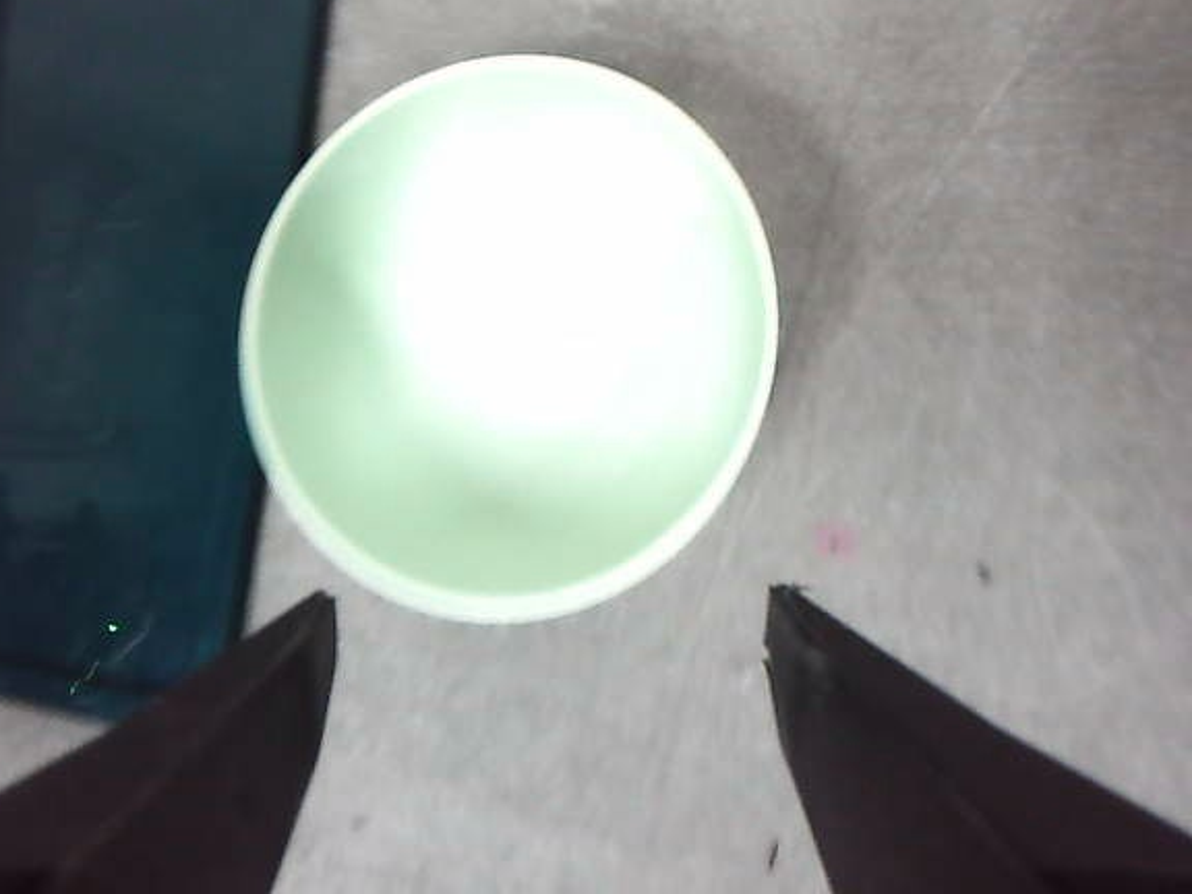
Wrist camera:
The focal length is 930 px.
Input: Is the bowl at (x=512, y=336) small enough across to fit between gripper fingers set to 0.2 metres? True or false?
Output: True.
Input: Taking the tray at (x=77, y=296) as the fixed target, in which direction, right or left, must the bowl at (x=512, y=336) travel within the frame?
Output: Left.
